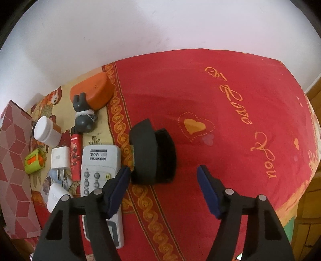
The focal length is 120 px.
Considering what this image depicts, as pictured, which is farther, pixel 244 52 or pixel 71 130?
pixel 244 52

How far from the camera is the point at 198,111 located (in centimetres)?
17.3

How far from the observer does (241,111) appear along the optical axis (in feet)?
0.559

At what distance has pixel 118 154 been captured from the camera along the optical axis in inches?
5.59

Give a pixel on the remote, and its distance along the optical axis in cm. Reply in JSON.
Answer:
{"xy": [100, 166], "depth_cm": 13.5}

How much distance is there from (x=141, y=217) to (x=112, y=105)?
168mm

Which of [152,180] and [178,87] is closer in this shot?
[152,180]

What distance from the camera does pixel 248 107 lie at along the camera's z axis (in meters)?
0.173

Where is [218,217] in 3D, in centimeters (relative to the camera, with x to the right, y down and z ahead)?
(3.5, 5.0, 5.6)

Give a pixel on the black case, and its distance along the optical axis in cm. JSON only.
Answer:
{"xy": [152, 154], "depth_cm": 10.7}

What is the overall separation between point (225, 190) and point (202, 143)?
91mm

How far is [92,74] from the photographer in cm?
22.3

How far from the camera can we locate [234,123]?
0.164 meters

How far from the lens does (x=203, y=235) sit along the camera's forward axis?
0.109 m

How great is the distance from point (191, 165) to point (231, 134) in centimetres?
7.7

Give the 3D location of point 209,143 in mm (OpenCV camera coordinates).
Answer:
(66, 13, 154)

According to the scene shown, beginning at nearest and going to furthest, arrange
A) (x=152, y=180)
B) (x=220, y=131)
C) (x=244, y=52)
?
(x=152, y=180) → (x=220, y=131) → (x=244, y=52)

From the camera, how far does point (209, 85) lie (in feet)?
0.630

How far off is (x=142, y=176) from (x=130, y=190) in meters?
0.046
